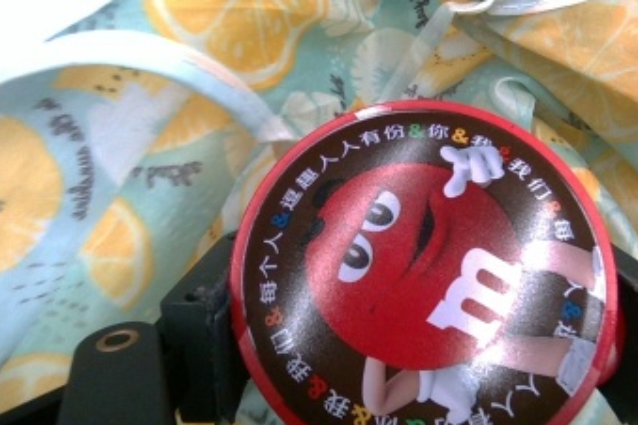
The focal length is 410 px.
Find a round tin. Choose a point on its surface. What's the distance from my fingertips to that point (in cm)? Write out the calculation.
Where the fingertips would meet: at (407, 252), depth ≈ 11.4 cm
Round tin: at (424, 281), depth ≈ 7.0 cm
Ahead = object depth - fingertip depth = 7.0 - 11.4 = -4.4 cm
Right of the fingertips ≈ -0.1 cm
Down from the fingertips ≈ 0.2 cm
Distance = √(ahead² + right² + down²) = √((-4.4)² + (-0.1)² + 0.2²) = 4.4 cm
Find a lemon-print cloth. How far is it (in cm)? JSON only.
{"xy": [68, 245], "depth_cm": 11.1}
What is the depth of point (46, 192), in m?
0.11
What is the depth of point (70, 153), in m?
0.11
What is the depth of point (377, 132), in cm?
7.7
